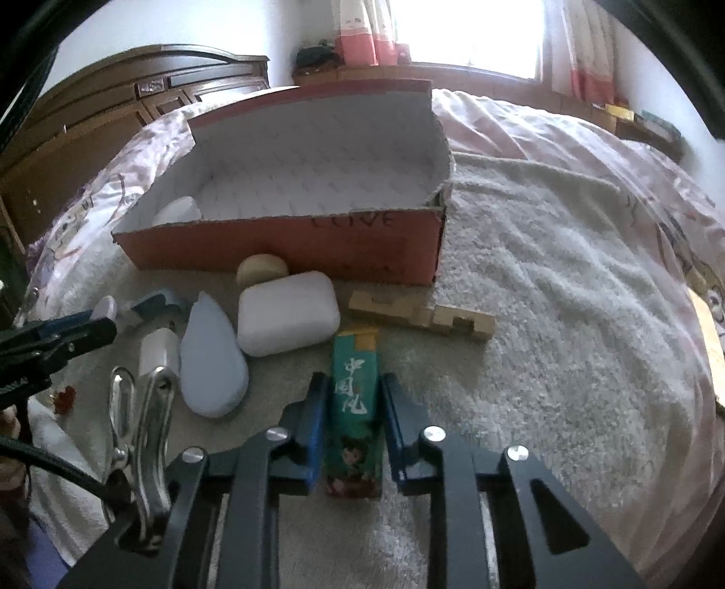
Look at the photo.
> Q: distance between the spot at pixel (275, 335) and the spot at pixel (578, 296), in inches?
7.2 in
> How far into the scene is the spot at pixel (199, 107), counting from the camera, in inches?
22.5 in
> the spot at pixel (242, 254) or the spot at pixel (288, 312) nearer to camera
The spot at pixel (288, 312)
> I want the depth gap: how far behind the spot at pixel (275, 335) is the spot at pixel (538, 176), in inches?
3.2 in
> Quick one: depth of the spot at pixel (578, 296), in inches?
5.2 in
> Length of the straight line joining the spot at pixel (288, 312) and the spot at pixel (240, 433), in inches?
2.6 in
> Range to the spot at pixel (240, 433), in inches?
4.7 in
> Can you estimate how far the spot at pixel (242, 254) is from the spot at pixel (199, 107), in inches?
31.7 in
